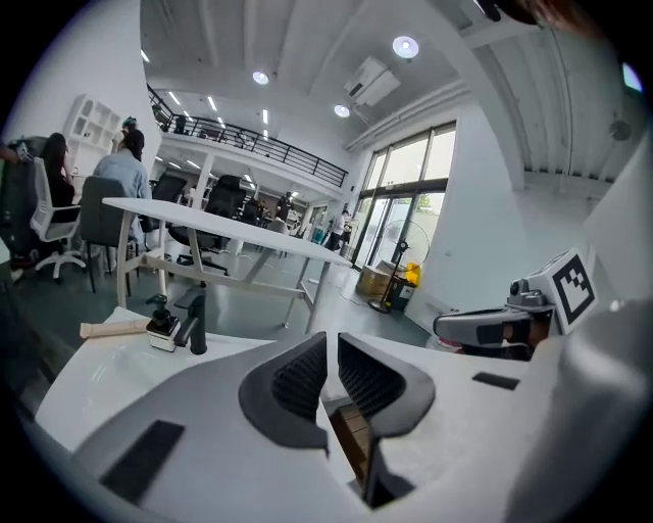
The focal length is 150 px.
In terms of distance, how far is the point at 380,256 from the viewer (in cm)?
391.6

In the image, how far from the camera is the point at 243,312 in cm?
117.8

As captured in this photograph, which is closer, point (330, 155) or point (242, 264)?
point (242, 264)

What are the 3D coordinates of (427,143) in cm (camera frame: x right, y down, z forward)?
(251.6, -301.3, 302.1)

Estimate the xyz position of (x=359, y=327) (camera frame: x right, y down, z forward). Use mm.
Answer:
(333, 751, 1612)

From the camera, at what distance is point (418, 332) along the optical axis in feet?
6.28

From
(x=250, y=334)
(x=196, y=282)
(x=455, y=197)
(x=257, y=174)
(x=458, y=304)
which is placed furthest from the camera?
(x=257, y=174)

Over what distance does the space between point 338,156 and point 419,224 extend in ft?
15.17

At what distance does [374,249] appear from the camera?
417.0 centimetres

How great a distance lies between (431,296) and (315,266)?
7.966 feet

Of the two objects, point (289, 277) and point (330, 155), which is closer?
point (289, 277)

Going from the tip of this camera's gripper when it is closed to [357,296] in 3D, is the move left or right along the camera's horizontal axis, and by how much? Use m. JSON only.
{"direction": "right", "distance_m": 0.469}

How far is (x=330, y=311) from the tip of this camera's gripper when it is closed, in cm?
175.5

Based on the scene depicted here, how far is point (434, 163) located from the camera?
2.86 metres

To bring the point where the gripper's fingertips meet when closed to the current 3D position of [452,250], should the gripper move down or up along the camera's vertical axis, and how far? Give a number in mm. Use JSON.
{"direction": "up", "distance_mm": 197}

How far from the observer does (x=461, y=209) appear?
6.542 ft

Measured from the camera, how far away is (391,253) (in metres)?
3.63

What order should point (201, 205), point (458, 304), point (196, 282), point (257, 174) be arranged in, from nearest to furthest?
point (196, 282) → point (458, 304) → point (201, 205) → point (257, 174)

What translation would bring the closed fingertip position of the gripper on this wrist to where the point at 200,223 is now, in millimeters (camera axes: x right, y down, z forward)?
(-484, -189, 353)

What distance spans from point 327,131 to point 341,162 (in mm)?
1446

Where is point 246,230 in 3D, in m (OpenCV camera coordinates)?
(-0.397, -0.141, 0.675)

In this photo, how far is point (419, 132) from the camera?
3.26 metres

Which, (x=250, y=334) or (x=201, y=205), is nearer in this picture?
(x=250, y=334)

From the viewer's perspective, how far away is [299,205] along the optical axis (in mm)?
7795

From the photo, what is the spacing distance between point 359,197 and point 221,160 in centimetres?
527.7

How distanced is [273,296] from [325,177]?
555.9 centimetres

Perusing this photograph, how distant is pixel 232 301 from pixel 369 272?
7.600 ft
